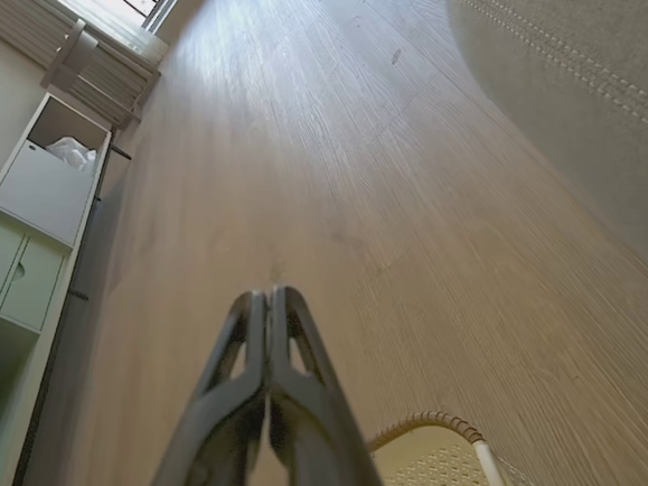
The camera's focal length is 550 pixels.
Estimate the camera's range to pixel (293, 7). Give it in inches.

It's roughly 68.9 inches from the lens.

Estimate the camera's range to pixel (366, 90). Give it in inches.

It's roughly 44.5 inches from the lens.

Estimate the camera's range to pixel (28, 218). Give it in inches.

It's roughly 69.9 inches from the lens.

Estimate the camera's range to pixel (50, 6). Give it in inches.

It's roughly 112.1 inches from the lens.

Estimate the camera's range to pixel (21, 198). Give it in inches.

It's roughly 71.8 inches from the lens.

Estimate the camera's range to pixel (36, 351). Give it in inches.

It's roughly 59.8 inches from the lens.

